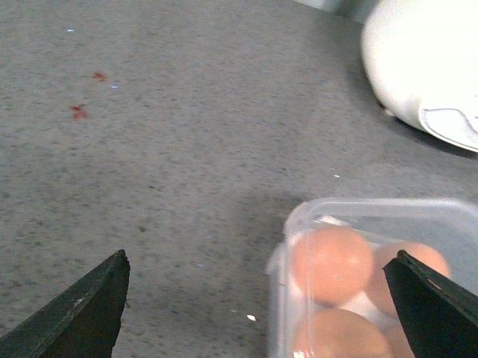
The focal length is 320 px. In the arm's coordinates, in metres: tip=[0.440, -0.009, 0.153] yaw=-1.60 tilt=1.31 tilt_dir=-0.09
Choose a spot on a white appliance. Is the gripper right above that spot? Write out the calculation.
White appliance: pixel (424, 45)
Spot straight below the gripper: (206, 355)
Offset right in the image ~ 0.163 m
Offset up in the image ~ 0.236 m
Image right, in the arm's axes = (cos(yaw), sin(yaw)) = (cos(-1.60), sin(-1.60)) = (-0.029, -1.000)
Image up, in the arm's axes = (-sin(yaw), cos(yaw)) = (1.000, -0.029)
Move = offset right * image right + offset up * image up = 0.163 * (-0.029, -1.000) + 0.236 * (1.000, -0.029) = (0.231, -0.170) m
New position = tip + move = (0.440, -0.009) + (0.231, -0.170) = (0.671, -0.179) m
Length of the move = sqrt(0.231**2 + (-0.170)**2) = 0.287 m
Lined up (within 0.02 m)? 0.287 >= 0.02, so no
